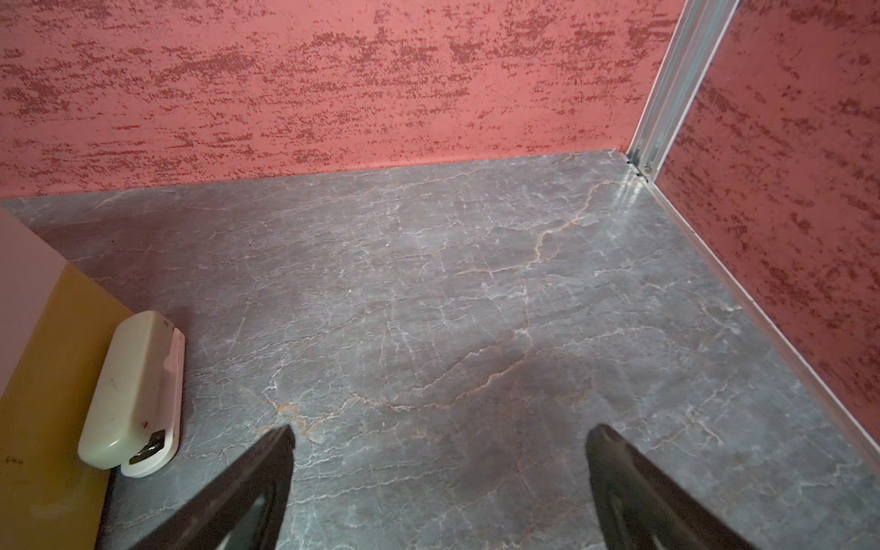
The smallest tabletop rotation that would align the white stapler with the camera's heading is 23 deg.
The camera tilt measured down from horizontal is 48 deg.
